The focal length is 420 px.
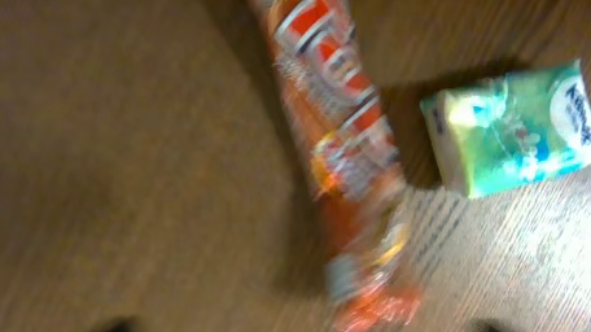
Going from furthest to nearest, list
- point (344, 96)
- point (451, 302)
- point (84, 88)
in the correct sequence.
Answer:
point (451, 302)
point (84, 88)
point (344, 96)

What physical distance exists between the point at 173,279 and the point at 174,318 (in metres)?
0.020

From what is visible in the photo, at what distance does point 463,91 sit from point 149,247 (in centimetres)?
17.1

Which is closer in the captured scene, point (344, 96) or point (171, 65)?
point (344, 96)

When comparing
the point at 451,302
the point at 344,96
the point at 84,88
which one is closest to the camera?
the point at 344,96

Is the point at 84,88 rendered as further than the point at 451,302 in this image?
No

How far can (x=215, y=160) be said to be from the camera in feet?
0.699

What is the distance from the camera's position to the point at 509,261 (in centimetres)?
22.9

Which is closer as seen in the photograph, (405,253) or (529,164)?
(529,164)

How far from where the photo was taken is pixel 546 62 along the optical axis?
0.228 m

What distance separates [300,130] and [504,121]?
0.096m

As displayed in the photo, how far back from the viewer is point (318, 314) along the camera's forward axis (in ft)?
0.721

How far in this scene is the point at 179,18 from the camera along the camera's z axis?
0.210 meters

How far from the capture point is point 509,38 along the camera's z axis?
225mm

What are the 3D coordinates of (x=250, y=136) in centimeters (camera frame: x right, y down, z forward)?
(-2.3, -1.5, 21.5)

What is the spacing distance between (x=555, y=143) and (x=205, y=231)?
0.572ft

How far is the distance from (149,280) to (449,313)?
161mm

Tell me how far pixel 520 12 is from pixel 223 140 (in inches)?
6.78

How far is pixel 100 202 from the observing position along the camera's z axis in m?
0.208

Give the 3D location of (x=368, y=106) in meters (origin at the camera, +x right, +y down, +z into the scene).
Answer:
(0.033, -0.026, 0.189)

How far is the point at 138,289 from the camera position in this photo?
0.692ft

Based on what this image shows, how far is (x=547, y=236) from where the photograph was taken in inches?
9.08

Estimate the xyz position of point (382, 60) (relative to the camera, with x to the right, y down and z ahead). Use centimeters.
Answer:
(4.5, -5.5, 21.9)
